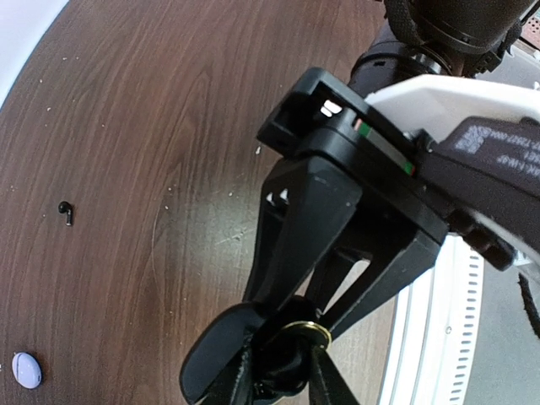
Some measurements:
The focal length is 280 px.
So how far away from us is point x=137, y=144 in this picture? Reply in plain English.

Point x=137, y=144 lies at roughly 32.5 cm from the camera.

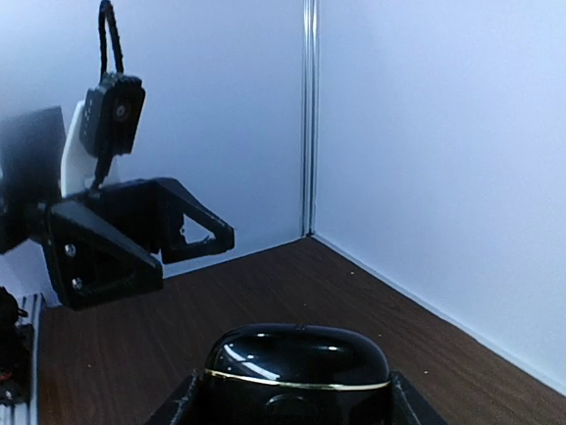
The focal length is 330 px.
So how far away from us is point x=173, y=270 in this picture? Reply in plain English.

Point x=173, y=270 lies at roughly 73.7 cm from the camera.

